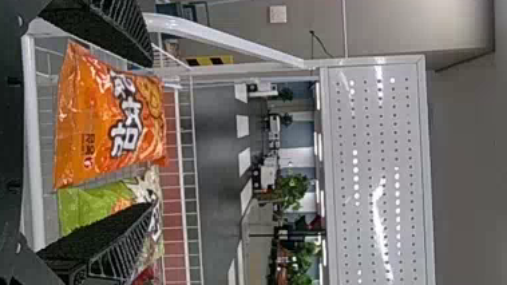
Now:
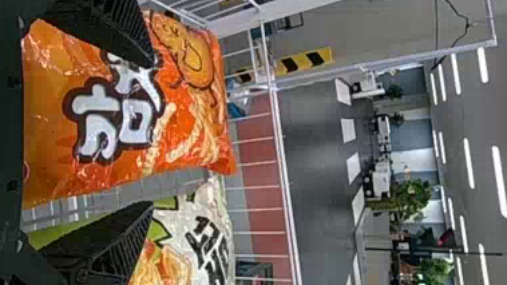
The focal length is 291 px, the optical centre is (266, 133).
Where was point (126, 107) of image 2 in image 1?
[128, 132]
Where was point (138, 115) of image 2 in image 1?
[132, 135]
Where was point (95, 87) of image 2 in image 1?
[119, 123]
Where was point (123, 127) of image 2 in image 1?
[125, 141]
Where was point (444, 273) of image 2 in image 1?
[313, 254]
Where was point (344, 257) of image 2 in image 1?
[230, 244]
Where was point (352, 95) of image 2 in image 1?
[249, 94]
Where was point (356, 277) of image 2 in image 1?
[239, 262]
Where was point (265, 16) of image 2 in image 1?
[193, 72]
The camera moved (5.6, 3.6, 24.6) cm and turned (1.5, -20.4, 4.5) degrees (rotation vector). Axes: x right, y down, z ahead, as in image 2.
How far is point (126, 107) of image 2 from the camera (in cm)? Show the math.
Same point in image 1: (128, 132)
Lens distortion: small
Corrected for the turn = (128, 132) rotated by (-1.5, 20.4, -4.5) degrees = (241, 145)
Parallax in x = 241 - 126 = 115 px
Pixels from centre = 241 - 266 = -25 px
Depth = (focal length * move right - pixels from centre * move ahead) / parallax = (291 * 5.6 - (-25) * 24.6) / 115 = (1629.6 - (-615)) / 115 = 2244.6 / 115 = 19.5 cm
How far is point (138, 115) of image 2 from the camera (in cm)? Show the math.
Same point in image 1: (132, 135)
Lens distortion: small
Corrected for the turn = (132, 135) rotated by (-1.5, 20.4, -4.5) degrees = (245, 148)
Parallax in x = 245 - 138 = 107 px
Pixels from centre = 245 - 266 = -21 px
Depth = (focal length * move right - pixels from centre * move ahead) / parallax = (291 * 5.6 - (-21) * 24.6) / 107 = (1629.6 - (-516.6)) / 107 = 2146.2 / 107 = 20.1 cm
